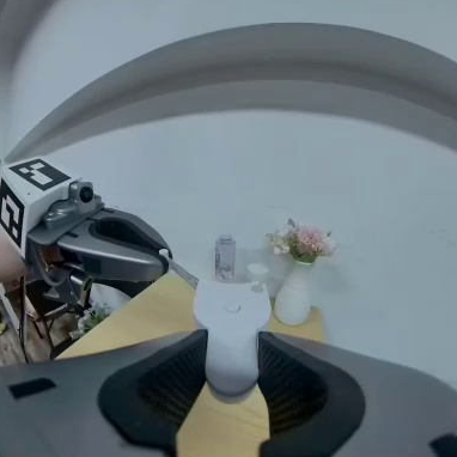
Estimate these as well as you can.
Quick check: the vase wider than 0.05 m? Yep.
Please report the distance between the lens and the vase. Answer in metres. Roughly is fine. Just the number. 0.47
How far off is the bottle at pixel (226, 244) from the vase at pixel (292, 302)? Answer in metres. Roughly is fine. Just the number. 0.24
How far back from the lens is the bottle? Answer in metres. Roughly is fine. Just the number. 0.51
